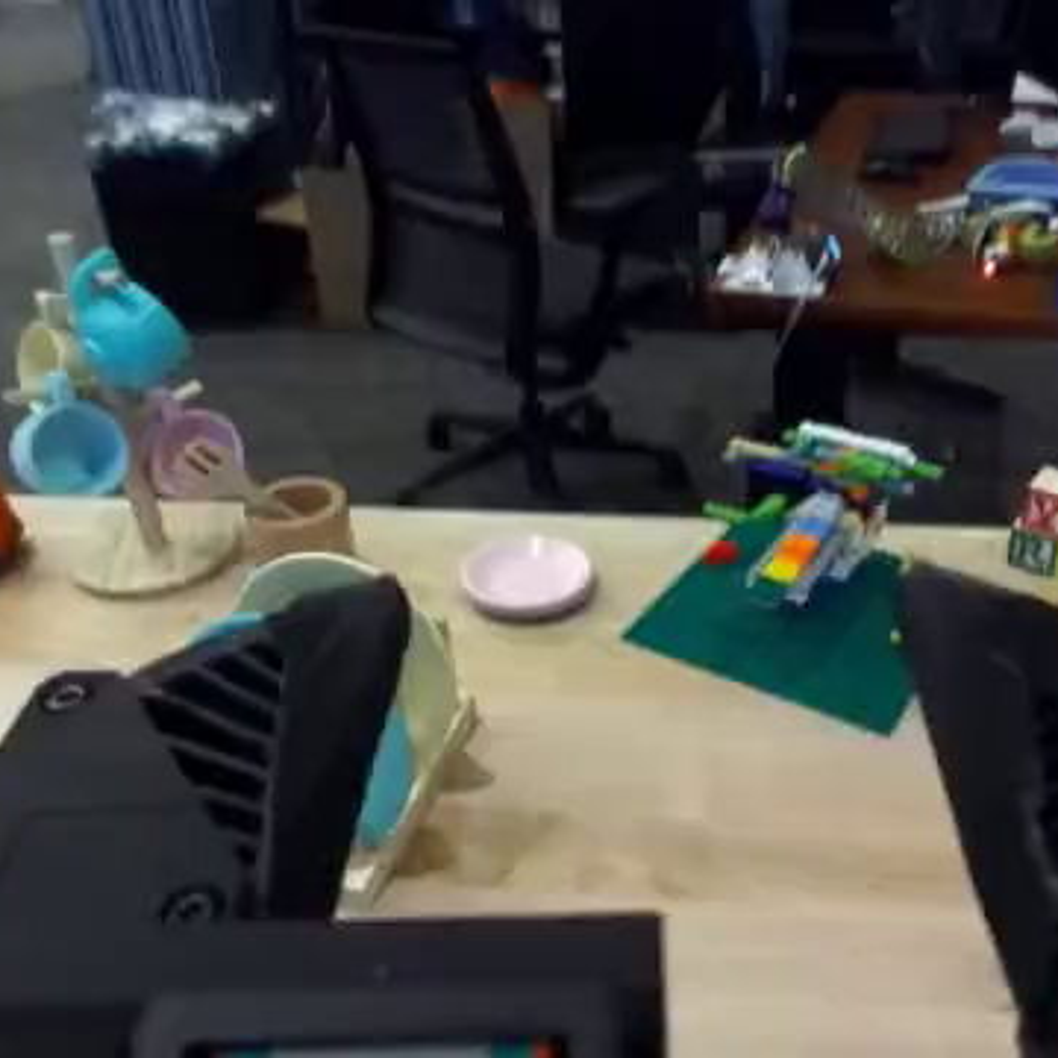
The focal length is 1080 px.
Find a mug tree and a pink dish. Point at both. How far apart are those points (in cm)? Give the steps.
Mug tree: at (136, 415), depth ≈ 62.8 cm
Pink dish: at (530, 574), depth ≈ 66.0 cm
Offset in the image plane ≈ 24.6 cm
Depth offset = 66.0 − 62.8 = 3.2 cm
Distance = √(offset in the image plane² + depth offset²) = √(24.6² + 3.2²) = 24.8 cm
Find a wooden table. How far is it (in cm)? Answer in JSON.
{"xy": [662, 794], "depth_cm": 51.2}
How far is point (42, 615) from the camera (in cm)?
63.4
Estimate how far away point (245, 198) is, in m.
3.279
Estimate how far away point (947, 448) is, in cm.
269.5
